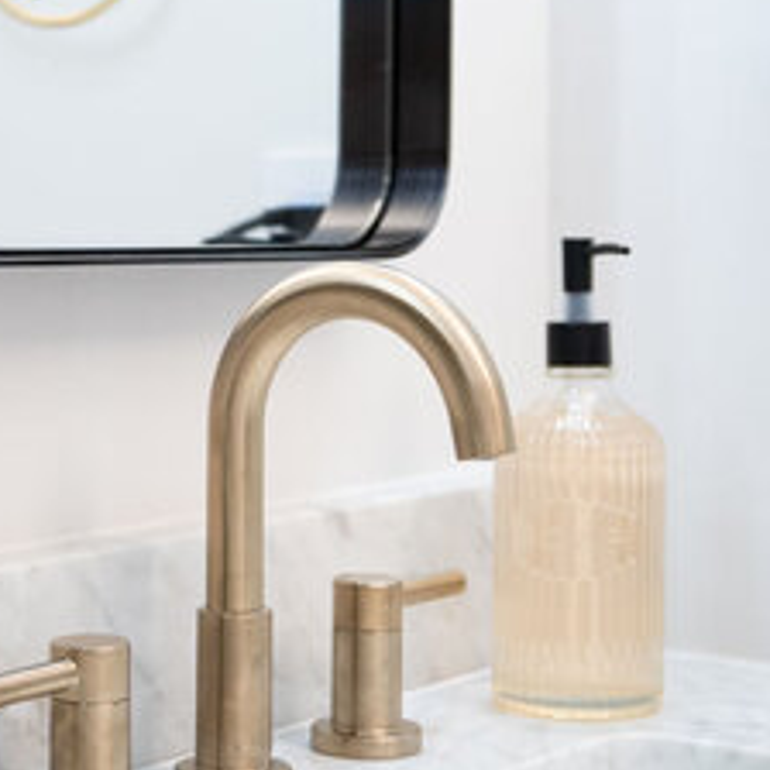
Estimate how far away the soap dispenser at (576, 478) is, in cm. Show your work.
Edge pixels: (579, 236), (576, 720)
Real size ≈ 24.1 cm
Size in the image = √((579 − 576)² + (720 − 236)²) = 484 px
Focal length ≈ 2150 px
Distance = focal length × real size / size in the image = 2150 × 24.1 / 484 = 107.1 cm
